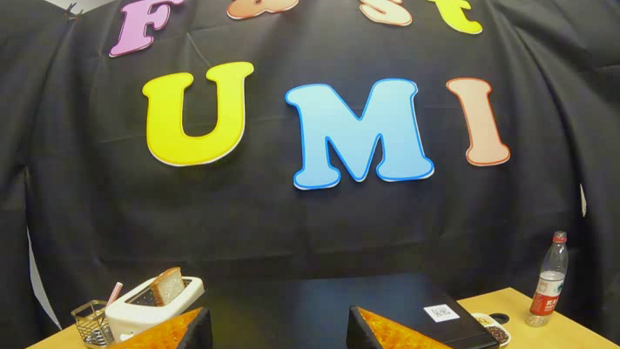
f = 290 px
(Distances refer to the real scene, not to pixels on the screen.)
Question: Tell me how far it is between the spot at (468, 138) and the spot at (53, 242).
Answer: They're about 126.4 cm apart.

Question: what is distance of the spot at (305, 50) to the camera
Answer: About 73.0 cm from the camera.

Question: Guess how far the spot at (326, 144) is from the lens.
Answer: It's about 67.6 cm away.

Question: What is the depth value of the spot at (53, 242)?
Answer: Roughly 58.4 cm.

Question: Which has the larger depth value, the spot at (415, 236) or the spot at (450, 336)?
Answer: I think the spot at (415, 236).

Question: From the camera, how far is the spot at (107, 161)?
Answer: Close to 65.2 cm.

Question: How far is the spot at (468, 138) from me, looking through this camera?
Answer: Estimated at 69.3 cm.

